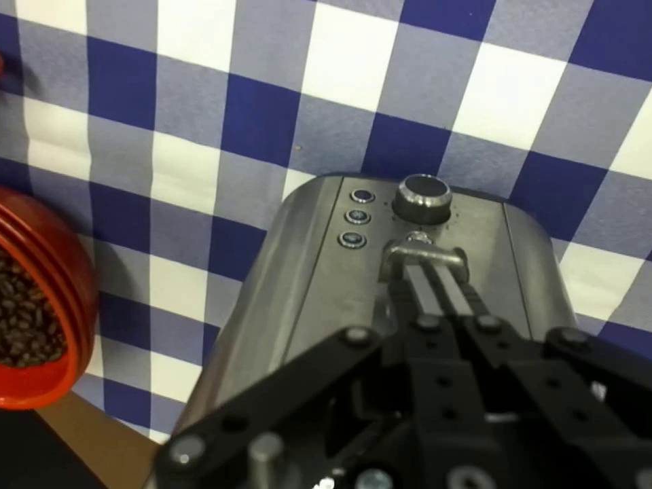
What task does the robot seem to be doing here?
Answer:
Operating a toaster's lever
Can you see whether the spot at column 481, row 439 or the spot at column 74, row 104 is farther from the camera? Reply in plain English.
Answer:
The spot at column 74, row 104 is further.
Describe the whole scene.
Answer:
A black gripper reaches over a silver appliance that looks like a toaster, with its fingers at the lever. The appliance has a round dial and three small buttons, and it sits against a checked cloth. To the left is a container holding dark brown beans.
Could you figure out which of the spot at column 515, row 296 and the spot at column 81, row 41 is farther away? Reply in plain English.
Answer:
The spot at column 81, row 41 sits farther back.
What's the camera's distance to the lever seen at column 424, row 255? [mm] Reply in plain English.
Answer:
The camera is 183mm from the lever seen at column 424, row 255.
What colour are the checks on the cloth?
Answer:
The checks are blue and white, with greyish-blue where they overlap.
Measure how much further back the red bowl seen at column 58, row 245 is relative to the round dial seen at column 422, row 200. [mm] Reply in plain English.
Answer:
By about 70mm.
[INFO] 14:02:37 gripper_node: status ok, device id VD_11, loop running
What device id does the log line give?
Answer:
VD_11
